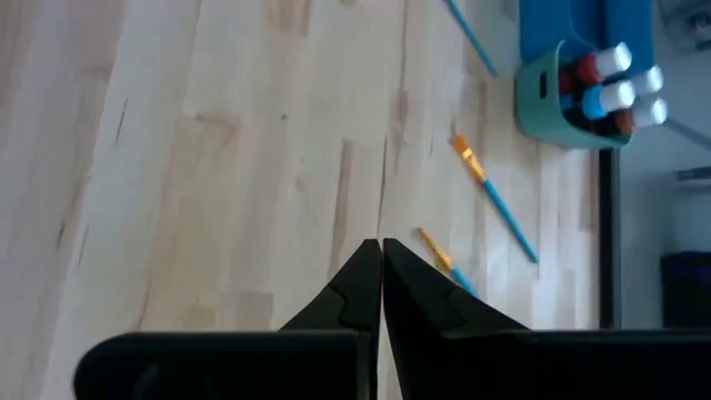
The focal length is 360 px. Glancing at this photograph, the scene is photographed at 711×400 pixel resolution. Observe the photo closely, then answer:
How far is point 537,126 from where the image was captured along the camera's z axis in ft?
1.376

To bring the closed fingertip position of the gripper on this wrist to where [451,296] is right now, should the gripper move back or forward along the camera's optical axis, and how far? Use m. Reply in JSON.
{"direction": "back", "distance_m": 0.039}

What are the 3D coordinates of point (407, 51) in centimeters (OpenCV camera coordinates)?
(5.4, -15.0, 36.8)

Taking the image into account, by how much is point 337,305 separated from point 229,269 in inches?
8.81

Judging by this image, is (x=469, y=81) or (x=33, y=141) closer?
(x=33, y=141)

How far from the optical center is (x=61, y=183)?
22.6 centimetres

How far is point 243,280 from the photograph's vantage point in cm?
27.3

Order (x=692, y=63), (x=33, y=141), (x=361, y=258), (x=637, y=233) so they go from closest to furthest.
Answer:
1. (x=361, y=258)
2. (x=33, y=141)
3. (x=637, y=233)
4. (x=692, y=63)

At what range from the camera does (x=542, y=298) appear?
17.06 inches

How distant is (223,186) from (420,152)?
19.2cm

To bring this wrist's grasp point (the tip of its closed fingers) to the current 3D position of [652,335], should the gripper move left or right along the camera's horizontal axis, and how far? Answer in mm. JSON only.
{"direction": "right", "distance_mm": 19}

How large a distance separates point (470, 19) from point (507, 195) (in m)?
0.208

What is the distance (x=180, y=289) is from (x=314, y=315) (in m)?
0.225

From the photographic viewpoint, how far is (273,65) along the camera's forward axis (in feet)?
0.982

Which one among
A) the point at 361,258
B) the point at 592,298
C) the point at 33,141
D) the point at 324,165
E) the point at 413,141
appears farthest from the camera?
the point at 592,298

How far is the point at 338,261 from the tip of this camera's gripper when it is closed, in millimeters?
206

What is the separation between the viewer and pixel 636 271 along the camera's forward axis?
217.8 centimetres

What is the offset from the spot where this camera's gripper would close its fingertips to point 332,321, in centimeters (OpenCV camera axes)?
(-1.4, 0.2, -4.9)

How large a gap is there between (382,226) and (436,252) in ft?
0.218

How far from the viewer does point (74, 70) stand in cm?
23.4

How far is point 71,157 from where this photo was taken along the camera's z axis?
22.9 centimetres

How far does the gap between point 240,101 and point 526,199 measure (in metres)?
0.341

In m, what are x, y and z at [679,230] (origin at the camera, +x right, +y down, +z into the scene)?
(2.232, 0.216, 2.456)

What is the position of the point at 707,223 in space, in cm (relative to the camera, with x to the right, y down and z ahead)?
(260.0, 18.3, 263.9)

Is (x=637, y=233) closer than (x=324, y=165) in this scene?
No

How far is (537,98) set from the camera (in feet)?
1.329

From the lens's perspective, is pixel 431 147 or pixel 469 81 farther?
pixel 469 81
